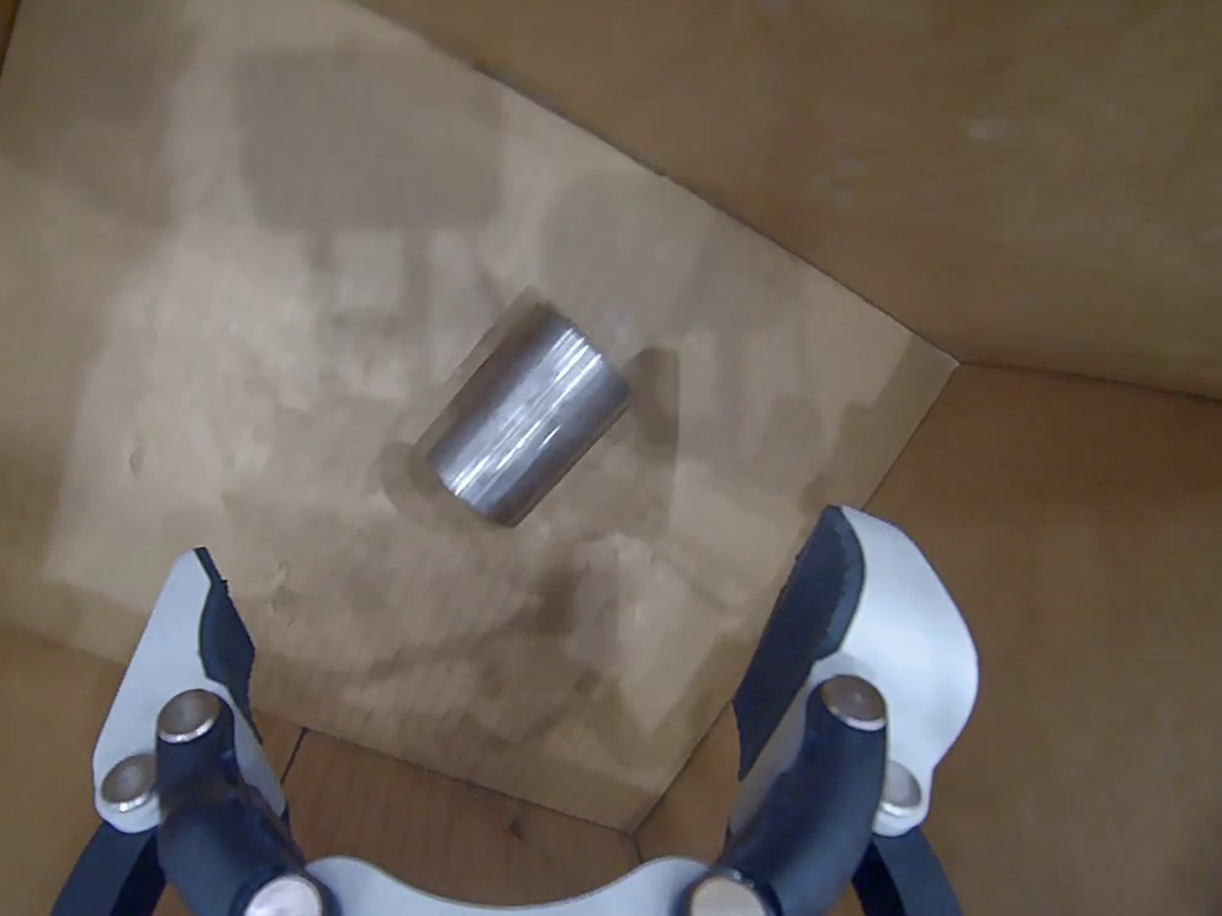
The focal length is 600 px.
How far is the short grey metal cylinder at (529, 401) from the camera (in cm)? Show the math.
True size ≈ 6.0 cm
Endpoints: (444, 492), (588, 339)
Apparent size = √((588 - 444)² + (492 - 339)²) = 210 px
Distance from the camera = focal length × true size / apparent size = 600 × 6.0 / 210 = 17.1 cm
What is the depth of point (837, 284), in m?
0.191
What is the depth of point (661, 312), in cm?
19.2
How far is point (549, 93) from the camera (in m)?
0.161
